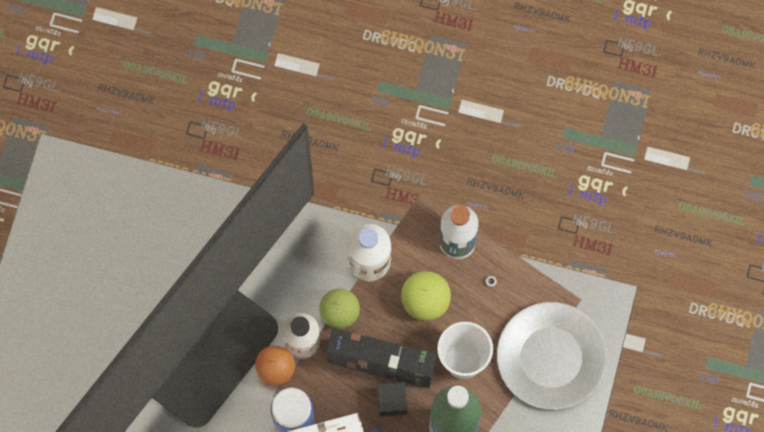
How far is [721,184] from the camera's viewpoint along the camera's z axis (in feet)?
15.547

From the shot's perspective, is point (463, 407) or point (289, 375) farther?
point (289, 375)

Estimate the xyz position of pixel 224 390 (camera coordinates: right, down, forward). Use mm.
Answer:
(-249, 276, 3959)

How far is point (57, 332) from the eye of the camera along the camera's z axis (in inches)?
157.25

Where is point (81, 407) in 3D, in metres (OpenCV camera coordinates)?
(-0.421, 0.268, 3.511)

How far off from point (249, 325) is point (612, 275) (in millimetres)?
958

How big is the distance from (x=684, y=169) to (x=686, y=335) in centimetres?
32.1

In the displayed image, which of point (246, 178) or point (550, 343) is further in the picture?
point (246, 178)

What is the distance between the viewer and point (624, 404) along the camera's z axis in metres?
4.630

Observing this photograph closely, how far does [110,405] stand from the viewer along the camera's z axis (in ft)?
12.011

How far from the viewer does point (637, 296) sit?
4683 mm

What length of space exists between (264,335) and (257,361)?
60 millimetres

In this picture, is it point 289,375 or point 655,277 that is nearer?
point 289,375

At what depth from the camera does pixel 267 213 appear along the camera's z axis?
3756mm

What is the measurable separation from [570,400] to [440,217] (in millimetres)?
365

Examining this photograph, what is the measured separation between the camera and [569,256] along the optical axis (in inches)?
185.16

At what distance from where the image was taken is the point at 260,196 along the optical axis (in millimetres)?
3644
